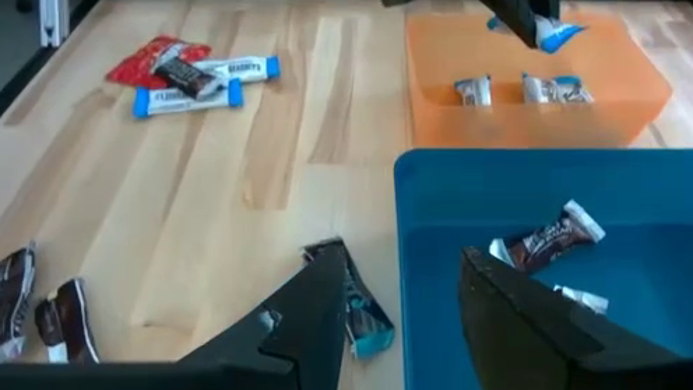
Query: Estimate the distance between the camera and the teal rectangular tray near 429,183. Give it in metres. Leave out the unit.
Result: 0.300
Query: Estimate the distance between the camera and the surface at 591,273. Give it in metres. Leave out the unit.
Result: 0.295
Query: Estimate the distance between the camera and the surface at 528,98. Give it in metres. Leave out the unit.
Result: 0.384
Query: Estimate the distance between the camera and the surface at 386,101. Give it in metres. Leave out the unit.
Result: 0.421
